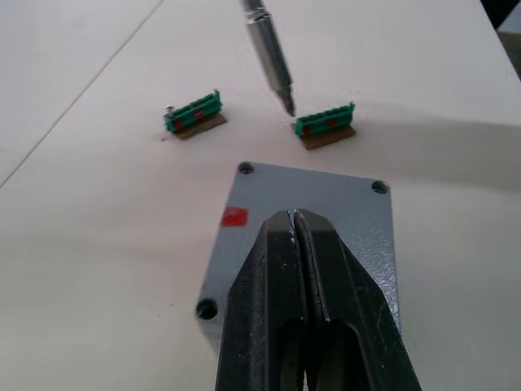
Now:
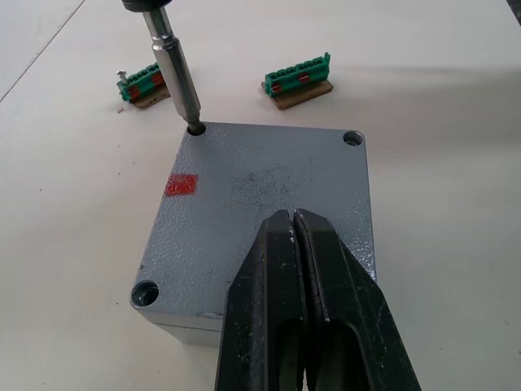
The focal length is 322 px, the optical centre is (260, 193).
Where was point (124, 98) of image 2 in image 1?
[168, 129]
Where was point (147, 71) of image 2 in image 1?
[191, 107]
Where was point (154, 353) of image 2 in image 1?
[192, 364]
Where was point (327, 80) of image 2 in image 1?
[350, 126]
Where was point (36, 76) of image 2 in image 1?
[89, 103]
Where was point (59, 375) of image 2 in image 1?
[108, 376]
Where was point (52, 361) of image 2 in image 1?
[101, 363]
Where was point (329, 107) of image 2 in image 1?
[352, 150]
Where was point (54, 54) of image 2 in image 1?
[105, 84]
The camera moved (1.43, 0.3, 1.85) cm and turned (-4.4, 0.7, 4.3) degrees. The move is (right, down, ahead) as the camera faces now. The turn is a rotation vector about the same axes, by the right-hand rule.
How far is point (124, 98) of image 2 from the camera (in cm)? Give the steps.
Same point in image 1: (168, 129)
Lens distortion: small
Corrected for the turn = (168, 129) rotated by (4.4, -0.7, -4.3) degrees = (156, 110)
Parallax in x = 156 − 124 = 32 px
Pixels from centre = 156 − 260 = -104 px
Depth = (focal length × move right − pixels from centre × move ahead) / parallax = (322 × 1.43 − (-104) × 1.85) / 32 = (460.46 − (-192.4)) / 32 = 652.86 / 32 = 20.4 cm
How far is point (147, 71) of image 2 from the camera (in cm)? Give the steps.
Same point in image 1: (191, 107)
Lens distortion: small
Corrected for the turn = (191, 107) rotated by (4.4, -0.7, -4.3) degrees = (178, 85)
Parallax in x = 178 − 147 = 31 px
Pixels from centre = 178 − 260 = -82 px
Depth = (focal length × move right − pixels from centre × move ahead) / parallax = (322 × 1.43 − (-82) × 1.85) / 31 = (460.46 − (-151.7)) / 31 = 612.16 / 31 = 19.7 cm
